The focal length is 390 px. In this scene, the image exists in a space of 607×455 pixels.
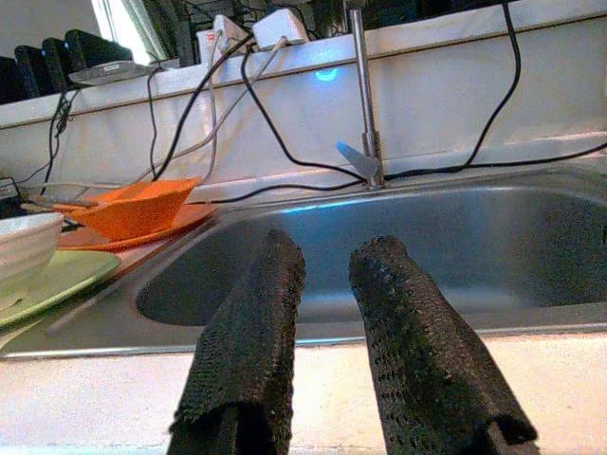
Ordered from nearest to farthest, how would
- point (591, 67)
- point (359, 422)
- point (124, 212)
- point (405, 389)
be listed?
point (405, 389) < point (359, 422) < point (124, 212) < point (591, 67)

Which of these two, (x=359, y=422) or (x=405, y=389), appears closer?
(x=405, y=389)

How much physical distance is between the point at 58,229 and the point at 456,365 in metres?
0.365

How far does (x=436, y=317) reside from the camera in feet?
0.219

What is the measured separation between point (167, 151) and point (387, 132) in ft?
1.251

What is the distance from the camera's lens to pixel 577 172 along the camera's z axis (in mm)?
478

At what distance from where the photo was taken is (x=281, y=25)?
1.803ft

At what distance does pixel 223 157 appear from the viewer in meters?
0.661

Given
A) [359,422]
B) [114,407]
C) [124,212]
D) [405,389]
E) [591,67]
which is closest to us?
[405,389]

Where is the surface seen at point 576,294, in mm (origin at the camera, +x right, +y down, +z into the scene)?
(299, 79, 412)

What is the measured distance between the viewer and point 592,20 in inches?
20.36

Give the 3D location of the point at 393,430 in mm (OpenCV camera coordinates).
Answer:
(18, 41, 74)

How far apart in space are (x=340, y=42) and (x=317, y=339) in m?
0.500

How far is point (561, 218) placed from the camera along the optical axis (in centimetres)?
43.7

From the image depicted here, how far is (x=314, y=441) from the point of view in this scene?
5.29 inches

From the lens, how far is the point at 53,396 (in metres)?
0.191

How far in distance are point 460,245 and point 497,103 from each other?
228mm

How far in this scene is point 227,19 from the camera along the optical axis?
1.972 feet

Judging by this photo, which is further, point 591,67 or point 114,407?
point 591,67

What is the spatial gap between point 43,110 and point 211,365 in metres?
0.806

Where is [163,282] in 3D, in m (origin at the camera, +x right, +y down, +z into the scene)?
(-0.144, 0.062, 0.387)

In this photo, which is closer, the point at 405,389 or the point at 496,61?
the point at 405,389

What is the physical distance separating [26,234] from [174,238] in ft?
0.653
